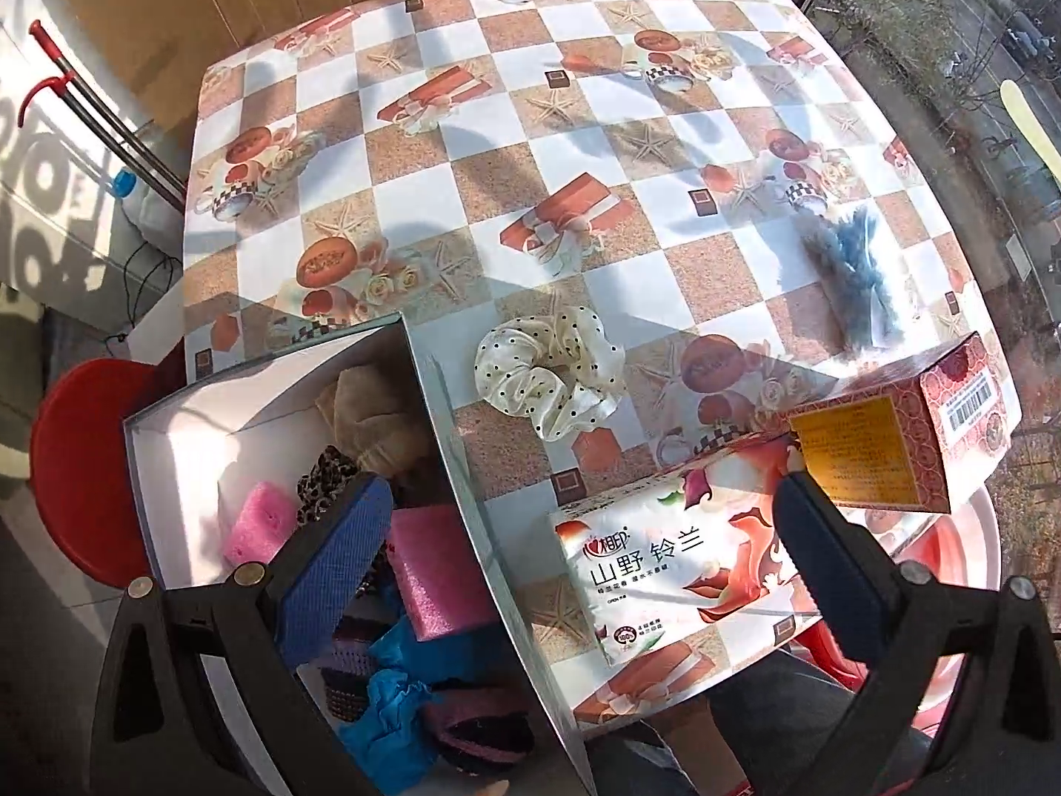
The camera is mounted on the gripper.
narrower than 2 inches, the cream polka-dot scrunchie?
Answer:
no
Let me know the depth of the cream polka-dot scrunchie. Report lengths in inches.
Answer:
11.4
